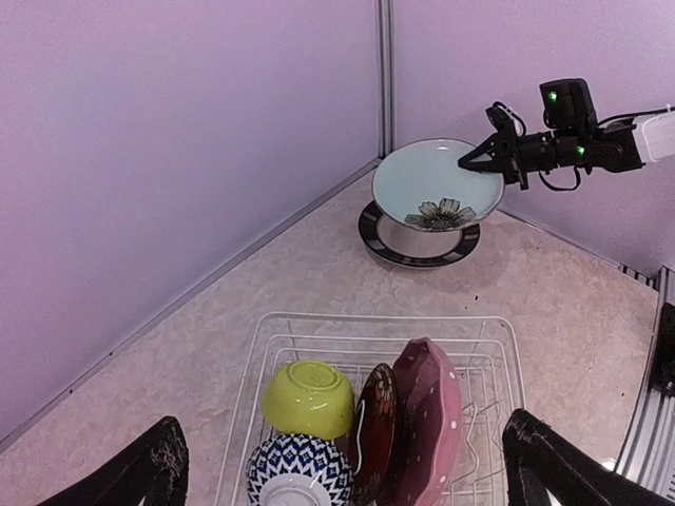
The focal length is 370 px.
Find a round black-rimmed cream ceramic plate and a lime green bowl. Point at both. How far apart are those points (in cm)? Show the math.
Round black-rimmed cream ceramic plate: at (423, 190), depth ≈ 54.9 cm
Lime green bowl: at (308, 397), depth ≈ 36.7 cm
Difference in the image plane ≈ 29.3 cm
Depth difference = 54.9 − 36.7 = 18.2 cm
Distance = √(difference in the image plane² + depth difference²) = √(29.3² + 18.2²) = 34.5 cm
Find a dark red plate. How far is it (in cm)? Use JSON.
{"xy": [371, 436], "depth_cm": 34.5}
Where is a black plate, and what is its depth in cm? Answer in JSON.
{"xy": [465, 247], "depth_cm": 62.1}
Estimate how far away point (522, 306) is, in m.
0.56
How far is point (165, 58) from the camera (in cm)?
43.4
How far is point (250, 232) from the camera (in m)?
0.72
